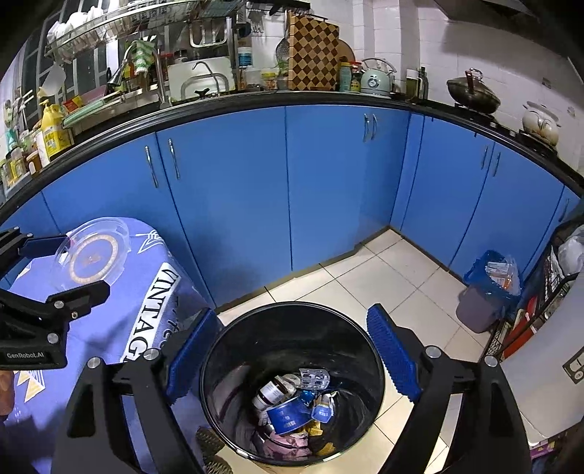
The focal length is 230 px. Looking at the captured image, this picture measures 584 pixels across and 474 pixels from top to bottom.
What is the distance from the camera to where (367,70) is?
953 mm

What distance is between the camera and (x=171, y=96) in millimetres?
679

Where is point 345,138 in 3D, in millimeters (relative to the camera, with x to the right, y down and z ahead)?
(191, -394, 727)

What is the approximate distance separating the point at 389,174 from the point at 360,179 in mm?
239

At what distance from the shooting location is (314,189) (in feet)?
2.624

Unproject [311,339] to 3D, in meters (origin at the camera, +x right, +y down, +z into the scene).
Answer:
(0.032, 0.148, 0.340)

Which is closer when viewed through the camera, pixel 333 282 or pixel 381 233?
pixel 333 282

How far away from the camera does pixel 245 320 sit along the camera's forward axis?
0.951ft

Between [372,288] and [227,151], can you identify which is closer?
[227,151]

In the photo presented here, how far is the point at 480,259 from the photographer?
2.373 feet

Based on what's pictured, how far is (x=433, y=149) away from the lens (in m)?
0.834

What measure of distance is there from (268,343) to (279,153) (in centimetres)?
53.8

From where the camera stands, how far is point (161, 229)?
56.8 cm

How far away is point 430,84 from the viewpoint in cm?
100.4

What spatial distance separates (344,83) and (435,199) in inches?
34.10

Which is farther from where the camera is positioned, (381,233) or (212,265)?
(381,233)

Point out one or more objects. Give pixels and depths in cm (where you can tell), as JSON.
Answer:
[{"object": "black rack", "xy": [548, 299]}, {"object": "blue liner", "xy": [485, 292]}, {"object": "black trash bin", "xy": [292, 387], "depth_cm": 40.7}]

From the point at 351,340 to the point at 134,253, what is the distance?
35.0cm
